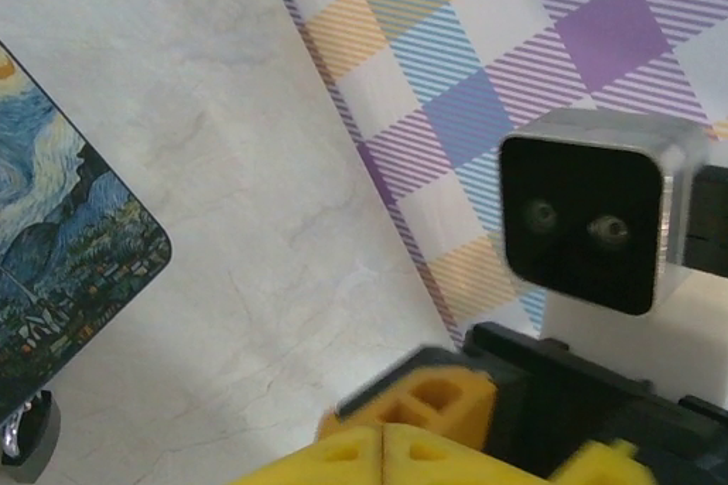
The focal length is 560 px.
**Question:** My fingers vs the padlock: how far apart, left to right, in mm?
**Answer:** left by 141 mm

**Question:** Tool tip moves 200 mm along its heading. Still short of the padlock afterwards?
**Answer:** no

